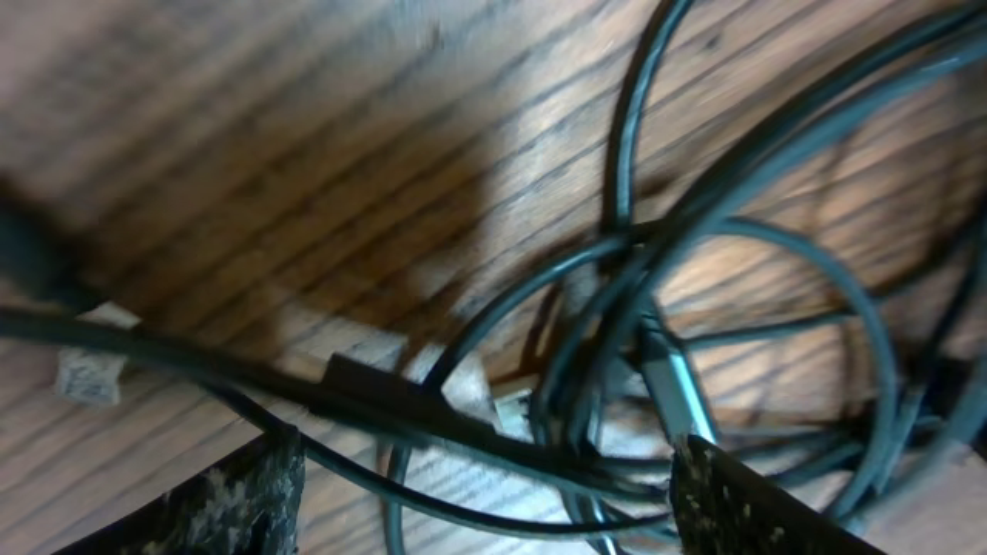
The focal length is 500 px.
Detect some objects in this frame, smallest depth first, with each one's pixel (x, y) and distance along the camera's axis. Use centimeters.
1. black plastic connector: [409, 403], 11.1 cm
2. black plastic connector: [677, 396], 11.4 cm
3. black cable: [603, 501], 12.9 cm

